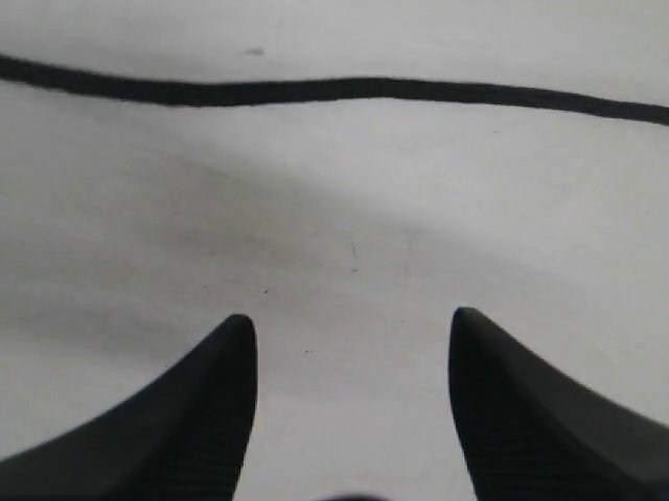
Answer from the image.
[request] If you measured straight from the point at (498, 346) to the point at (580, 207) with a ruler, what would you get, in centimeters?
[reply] about 14.4 centimeters
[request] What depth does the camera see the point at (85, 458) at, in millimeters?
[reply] about 61 millimeters
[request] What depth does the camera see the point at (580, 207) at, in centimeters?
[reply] about 21.7 centimeters
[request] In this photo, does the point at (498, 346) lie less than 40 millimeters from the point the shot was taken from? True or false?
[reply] false
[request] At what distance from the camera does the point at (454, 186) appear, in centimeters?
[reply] about 19.5 centimeters
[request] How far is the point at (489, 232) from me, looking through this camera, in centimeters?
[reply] about 20.6 centimeters
